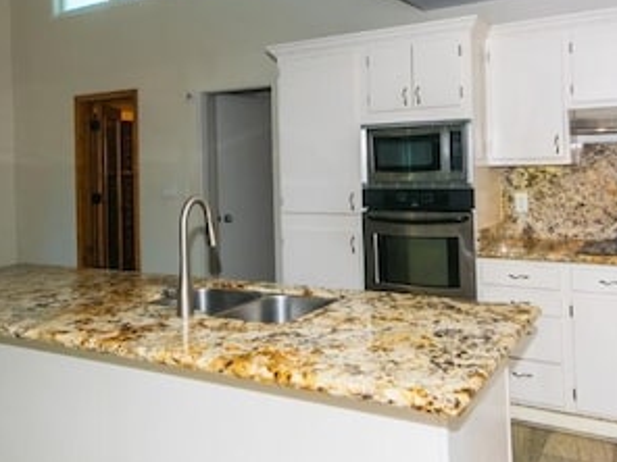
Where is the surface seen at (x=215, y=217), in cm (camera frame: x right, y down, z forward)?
(-80, -15, 511)

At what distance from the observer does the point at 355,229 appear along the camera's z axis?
3.68 meters

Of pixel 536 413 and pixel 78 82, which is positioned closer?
pixel 536 413

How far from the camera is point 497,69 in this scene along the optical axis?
11.1 feet

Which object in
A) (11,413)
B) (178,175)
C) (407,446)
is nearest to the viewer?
(407,446)

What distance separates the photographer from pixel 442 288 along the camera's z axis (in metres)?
3.36

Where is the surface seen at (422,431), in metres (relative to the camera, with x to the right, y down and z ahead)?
(0.29, 0.50, 1.55)

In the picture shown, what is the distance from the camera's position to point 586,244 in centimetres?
338

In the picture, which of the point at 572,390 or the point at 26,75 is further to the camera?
the point at 26,75

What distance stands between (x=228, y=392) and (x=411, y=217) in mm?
1818

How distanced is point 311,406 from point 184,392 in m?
0.46

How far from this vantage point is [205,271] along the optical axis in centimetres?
515

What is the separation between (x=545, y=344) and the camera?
317 centimetres

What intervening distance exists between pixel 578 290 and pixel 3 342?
2.67 metres

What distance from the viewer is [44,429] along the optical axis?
2.33 meters

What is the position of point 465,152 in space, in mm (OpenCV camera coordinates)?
(884, -450, 3189)

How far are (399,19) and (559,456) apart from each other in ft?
9.38

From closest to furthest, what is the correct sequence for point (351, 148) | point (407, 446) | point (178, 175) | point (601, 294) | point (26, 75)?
1. point (407, 446)
2. point (601, 294)
3. point (351, 148)
4. point (178, 175)
5. point (26, 75)

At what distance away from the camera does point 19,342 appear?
2.32 metres

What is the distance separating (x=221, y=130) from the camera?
16.8 ft

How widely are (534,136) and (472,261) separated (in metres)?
0.85

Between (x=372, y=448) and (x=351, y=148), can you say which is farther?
(x=351, y=148)

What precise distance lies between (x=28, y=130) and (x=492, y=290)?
5157 millimetres
